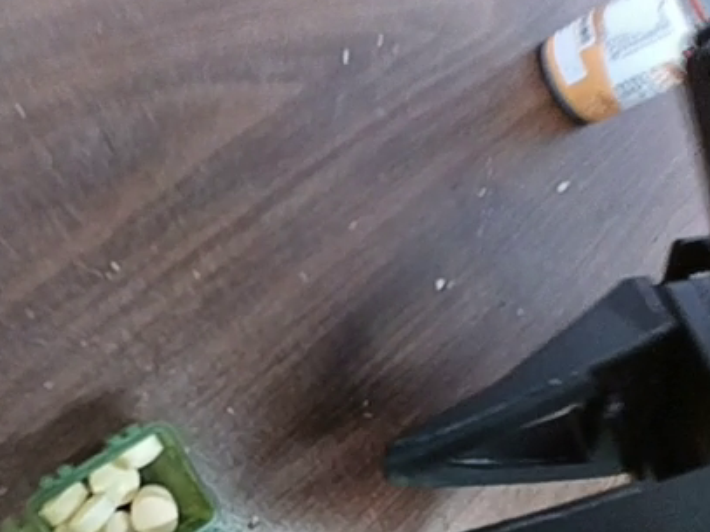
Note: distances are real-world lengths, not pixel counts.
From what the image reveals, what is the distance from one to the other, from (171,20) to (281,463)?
0.465 ft

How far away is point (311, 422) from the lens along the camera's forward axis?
16.6 cm

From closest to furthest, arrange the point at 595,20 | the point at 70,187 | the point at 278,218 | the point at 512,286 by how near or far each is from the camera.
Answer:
1. the point at 70,187
2. the point at 278,218
3. the point at 512,286
4. the point at 595,20

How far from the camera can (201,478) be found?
0.144 meters

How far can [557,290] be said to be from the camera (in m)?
0.248

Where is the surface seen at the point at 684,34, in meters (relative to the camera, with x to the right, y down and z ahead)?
(0.147, -0.107, 0.223)

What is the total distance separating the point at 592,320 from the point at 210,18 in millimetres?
150

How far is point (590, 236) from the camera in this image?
0.901 ft

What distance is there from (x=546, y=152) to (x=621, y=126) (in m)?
0.097

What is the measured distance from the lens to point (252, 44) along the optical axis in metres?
0.189

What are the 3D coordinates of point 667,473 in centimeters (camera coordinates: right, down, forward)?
(8.9, 5.6, 14.3)

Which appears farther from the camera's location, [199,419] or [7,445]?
[199,419]

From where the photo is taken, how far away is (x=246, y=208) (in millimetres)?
172

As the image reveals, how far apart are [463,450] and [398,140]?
0.117 m

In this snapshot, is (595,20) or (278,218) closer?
(278,218)

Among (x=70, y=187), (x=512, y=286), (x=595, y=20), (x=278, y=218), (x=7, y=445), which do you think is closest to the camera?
(x=7, y=445)

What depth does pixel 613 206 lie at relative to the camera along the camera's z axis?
0.297 metres

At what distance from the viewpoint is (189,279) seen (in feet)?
0.512

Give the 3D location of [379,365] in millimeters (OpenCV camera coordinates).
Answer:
(8, 31, 184)

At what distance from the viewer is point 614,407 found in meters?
0.142

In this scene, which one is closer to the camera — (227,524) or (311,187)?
(227,524)

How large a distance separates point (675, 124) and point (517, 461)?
0.346 m

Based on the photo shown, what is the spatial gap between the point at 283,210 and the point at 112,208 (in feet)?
0.173
